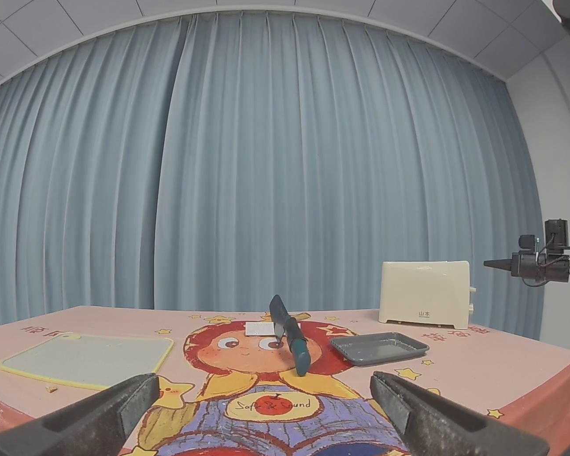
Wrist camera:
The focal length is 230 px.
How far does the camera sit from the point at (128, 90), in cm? 124.9 cm
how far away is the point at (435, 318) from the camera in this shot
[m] 0.471 m
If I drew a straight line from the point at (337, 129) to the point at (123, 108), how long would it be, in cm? 135.2 cm
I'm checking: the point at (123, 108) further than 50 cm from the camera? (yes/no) yes
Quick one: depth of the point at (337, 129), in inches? 51.8 in
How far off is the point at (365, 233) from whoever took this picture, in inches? 49.7 in
